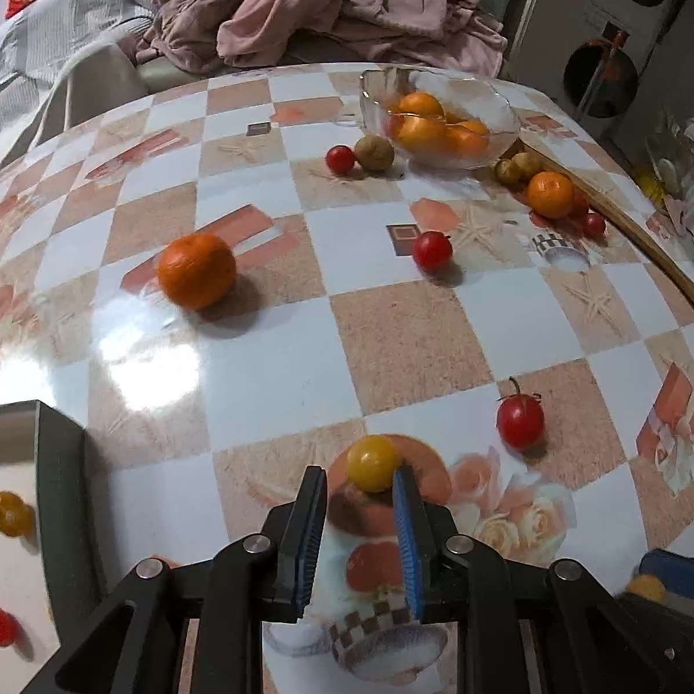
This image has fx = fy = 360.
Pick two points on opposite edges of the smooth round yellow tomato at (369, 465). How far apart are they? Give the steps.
Actual size ~ 2.4 cm
Opposite edges: (359, 490), (384, 435)
Size in the image = sqrt((384 - 359)**2 + (490 - 435)**2) = 60 px
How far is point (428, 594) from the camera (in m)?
0.068
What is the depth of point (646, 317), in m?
0.194
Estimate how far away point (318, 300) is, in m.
0.171
